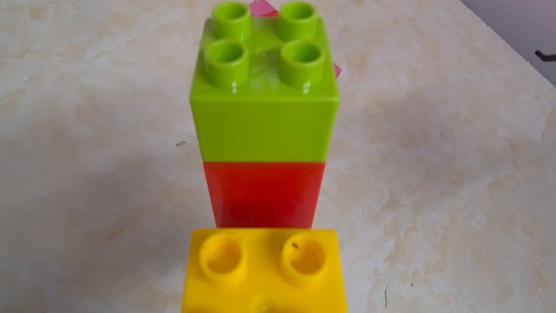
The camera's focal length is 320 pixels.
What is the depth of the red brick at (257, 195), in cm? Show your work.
True size: about 3.0 cm
Edge pixels: (210, 195), (318, 195)
Size in pixels = 318 - 210 = 108 px
Distance from the camera = focal length * true size / size in pixels = 320 * 3.0 / 108 = 8.9 cm
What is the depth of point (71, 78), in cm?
26.7
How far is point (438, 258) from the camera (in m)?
0.278
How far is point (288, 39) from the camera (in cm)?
7.4
